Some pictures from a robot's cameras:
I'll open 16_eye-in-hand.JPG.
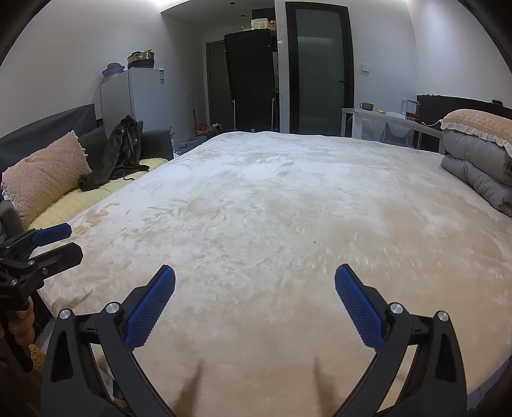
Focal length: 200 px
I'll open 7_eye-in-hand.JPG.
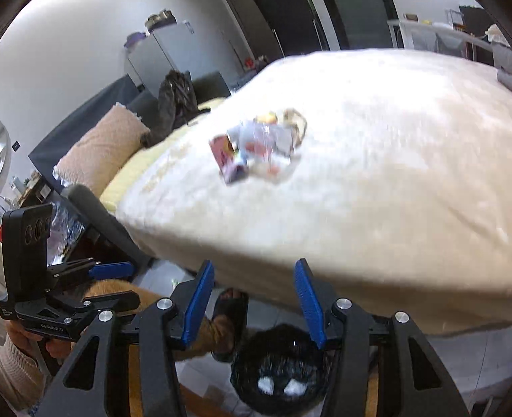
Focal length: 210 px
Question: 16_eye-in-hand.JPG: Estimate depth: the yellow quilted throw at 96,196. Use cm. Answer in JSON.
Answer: {"estimate_cm": 81.1}

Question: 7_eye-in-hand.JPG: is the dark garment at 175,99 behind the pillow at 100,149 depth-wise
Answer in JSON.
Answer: {"estimate": true}

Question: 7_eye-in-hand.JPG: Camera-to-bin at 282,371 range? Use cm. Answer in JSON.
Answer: {"estimate_cm": 46.0}

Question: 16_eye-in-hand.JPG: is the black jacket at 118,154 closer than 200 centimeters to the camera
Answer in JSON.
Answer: {"estimate": true}

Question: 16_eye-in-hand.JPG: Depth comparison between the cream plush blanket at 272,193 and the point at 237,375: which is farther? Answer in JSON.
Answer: {"estimate": "cream plush blanket at 272,193"}

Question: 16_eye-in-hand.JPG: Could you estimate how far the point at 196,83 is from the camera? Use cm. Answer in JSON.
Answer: {"estimate_cm": 286.8}

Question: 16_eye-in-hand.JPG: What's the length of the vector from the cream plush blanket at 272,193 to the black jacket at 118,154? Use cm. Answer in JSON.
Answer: {"estimate_cm": 119.3}

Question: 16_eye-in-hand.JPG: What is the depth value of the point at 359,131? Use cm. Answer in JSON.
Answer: {"estimate_cm": 127.5}

